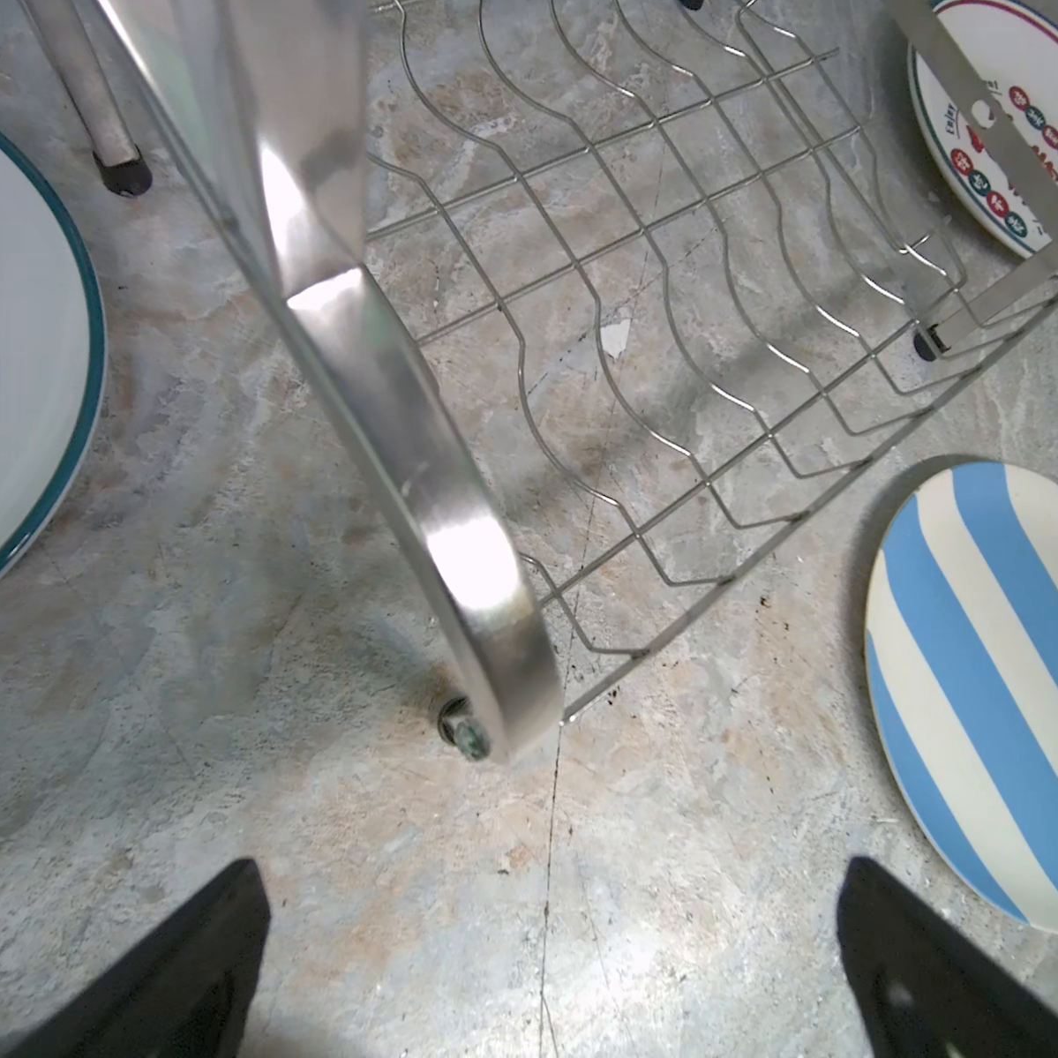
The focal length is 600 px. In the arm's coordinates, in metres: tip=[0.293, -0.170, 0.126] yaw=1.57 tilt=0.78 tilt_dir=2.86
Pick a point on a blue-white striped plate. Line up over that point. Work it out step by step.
Blue-white striped plate: at (1019, 648)
Where the gripper would land: (456, 800)
Gap right in the image ~ 0.276 m
Gap up in the image ~ 0.056 m
Image right, in the arm's axes = (cos(yaw), sin(yaw)) = (cos(1.57), sin(1.57)) = (0.001, 1.000)
Image up, in the arm's axes = (-sin(yaw), cos(yaw)) = (-1.000, 0.001)
Move = gap right * image right + gap up * image up = 0.276 * (0.001, 1.000) + 0.056 * (-1.000, 0.001) = (-0.056, 0.276) m
Target = tip + move = (0.293, -0.170) + (-0.056, 0.276) = (0.237, 0.106) m
Length of the move = sqrt((-0.056)**2 + 0.276**2) = 0.282 m
Lined up before moving (within 0.02 m)? 0.282 >= 0.02, so no
